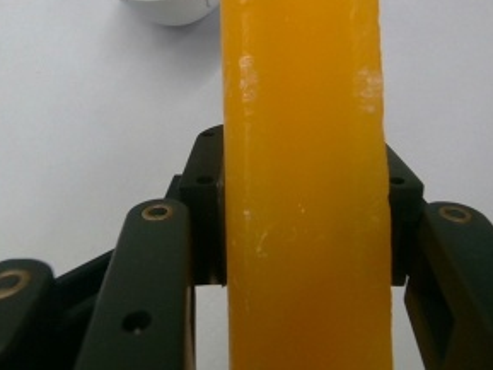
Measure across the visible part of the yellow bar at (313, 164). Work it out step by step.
True size ≈ 3.4 cm
Endpoints: (225, 167), (387, 163)
Size in pixels = sqrt((387 - 225)^2 + (167 - 163)^2) = 162 px
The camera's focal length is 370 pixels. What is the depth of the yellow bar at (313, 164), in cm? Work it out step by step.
Depth = focal length * true size / size in pixels = 370 * 3.4 / 162 = 7.8 cm
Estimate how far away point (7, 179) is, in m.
0.234
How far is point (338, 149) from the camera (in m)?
0.076
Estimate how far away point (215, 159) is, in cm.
9.5
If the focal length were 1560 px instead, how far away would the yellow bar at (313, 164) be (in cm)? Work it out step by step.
Depth = focal length * true size / size in pixels = 1560 * 3.4 / 162 = 32.7 cm
